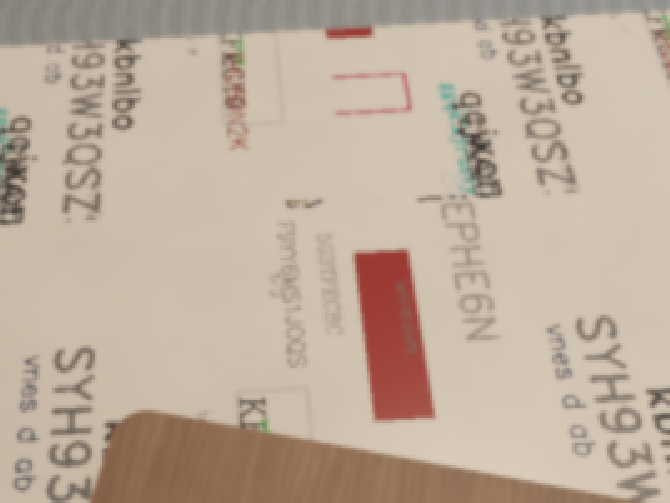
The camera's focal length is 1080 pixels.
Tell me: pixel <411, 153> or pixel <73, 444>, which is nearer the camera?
Pixel <73, 444>, it seems.
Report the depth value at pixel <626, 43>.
Somewhere near 0.566 meters.
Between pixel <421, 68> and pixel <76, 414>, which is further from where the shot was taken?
pixel <421, 68>
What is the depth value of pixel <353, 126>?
I'd say 0.527 meters.
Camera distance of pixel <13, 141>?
0.515 meters from the camera.
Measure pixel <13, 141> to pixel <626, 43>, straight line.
It comes to 0.310 meters.
